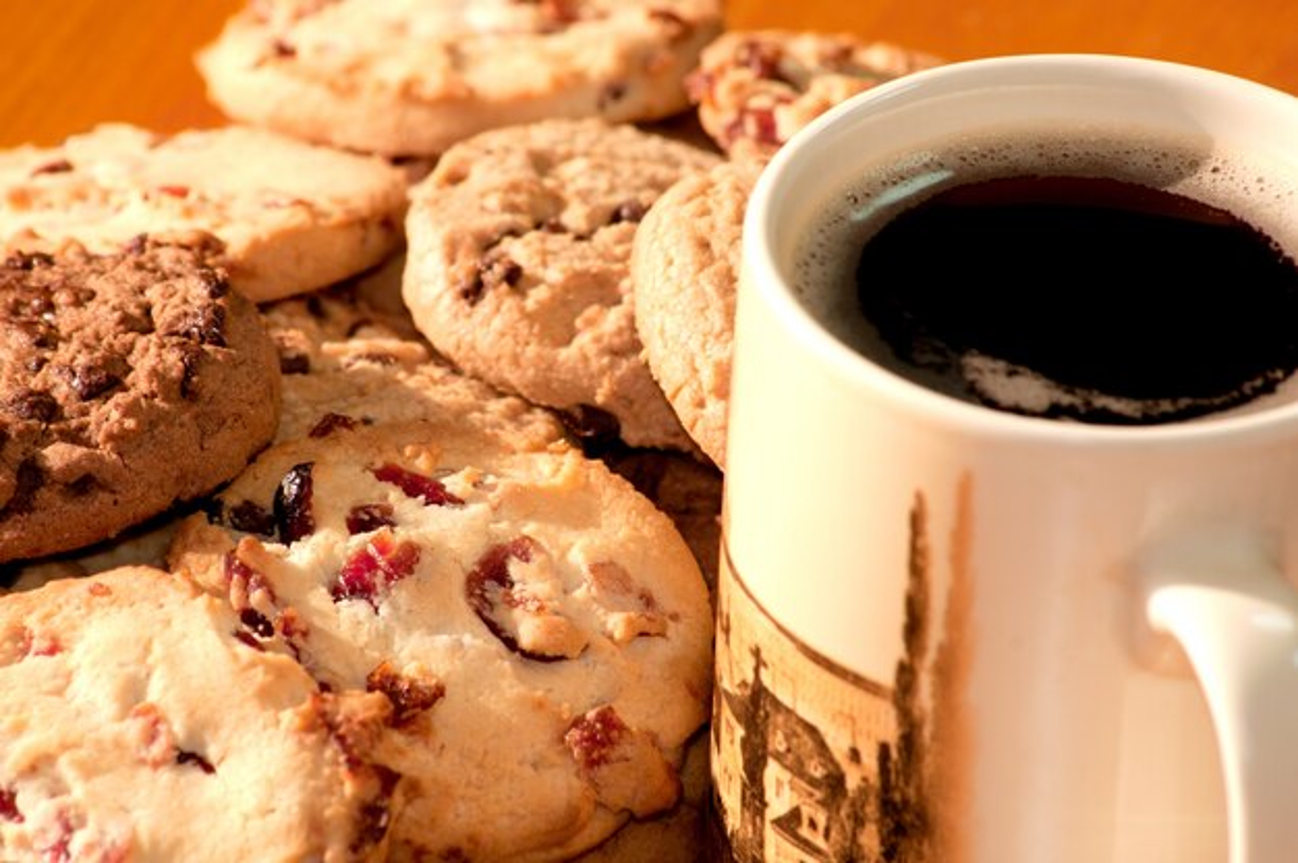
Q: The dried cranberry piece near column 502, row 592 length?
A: approximately 0.015 m
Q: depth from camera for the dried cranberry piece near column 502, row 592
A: approximately 0.379 m
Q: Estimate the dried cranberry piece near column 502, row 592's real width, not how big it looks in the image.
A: approximately 0.010 m
